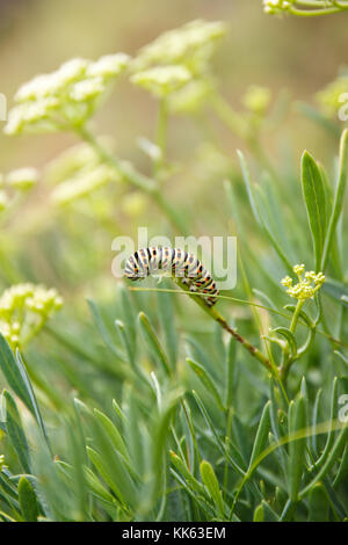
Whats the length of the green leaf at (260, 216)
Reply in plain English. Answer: I'd guess 3.9 centimeters.
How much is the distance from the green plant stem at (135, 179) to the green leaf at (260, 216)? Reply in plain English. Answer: 13.9 centimeters or so.
